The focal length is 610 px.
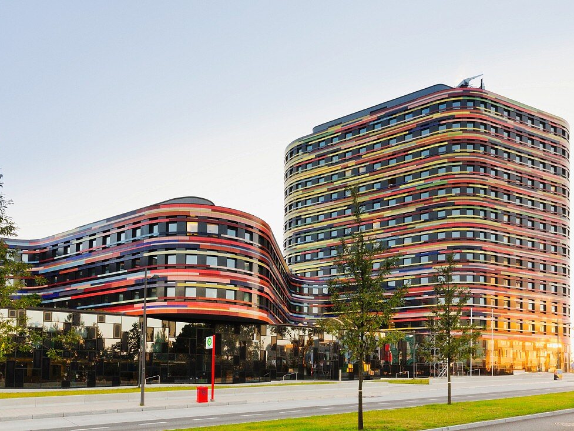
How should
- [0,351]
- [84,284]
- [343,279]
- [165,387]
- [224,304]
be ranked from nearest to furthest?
[0,351] → [343,279] → [165,387] → [224,304] → [84,284]

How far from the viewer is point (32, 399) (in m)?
33.4

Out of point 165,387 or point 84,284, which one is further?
point 84,284

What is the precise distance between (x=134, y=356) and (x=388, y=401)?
24.6m

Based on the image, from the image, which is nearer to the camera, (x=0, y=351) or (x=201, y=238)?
(x=0, y=351)

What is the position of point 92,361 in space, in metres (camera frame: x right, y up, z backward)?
(-16.17, -12.12, -51.37)

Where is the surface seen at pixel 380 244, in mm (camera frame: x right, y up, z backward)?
(3669, -1134, -24023)

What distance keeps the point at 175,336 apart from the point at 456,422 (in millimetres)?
38325

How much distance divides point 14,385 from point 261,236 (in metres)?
27.0

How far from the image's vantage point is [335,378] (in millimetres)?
67590

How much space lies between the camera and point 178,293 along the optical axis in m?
56.8

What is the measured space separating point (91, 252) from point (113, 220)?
19.8ft

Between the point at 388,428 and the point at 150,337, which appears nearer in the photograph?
the point at 388,428

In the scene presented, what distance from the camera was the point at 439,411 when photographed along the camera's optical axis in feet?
92.6

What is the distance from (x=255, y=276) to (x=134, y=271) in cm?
1187

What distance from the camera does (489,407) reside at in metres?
30.4

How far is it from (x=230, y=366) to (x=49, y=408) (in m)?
28.7

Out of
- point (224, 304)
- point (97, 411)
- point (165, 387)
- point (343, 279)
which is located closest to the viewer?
point (343, 279)

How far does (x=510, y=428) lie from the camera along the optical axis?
22.3 m

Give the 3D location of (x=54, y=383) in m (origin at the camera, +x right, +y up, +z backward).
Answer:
(-18.30, -13.22, -48.79)

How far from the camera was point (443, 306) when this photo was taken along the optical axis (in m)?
35.4

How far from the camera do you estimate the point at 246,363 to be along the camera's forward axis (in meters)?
60.7

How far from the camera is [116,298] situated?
206ft
